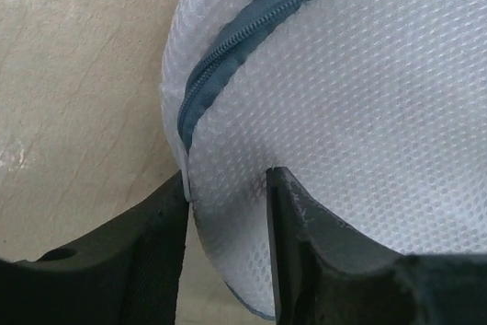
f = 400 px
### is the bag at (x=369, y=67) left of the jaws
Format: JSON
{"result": false}

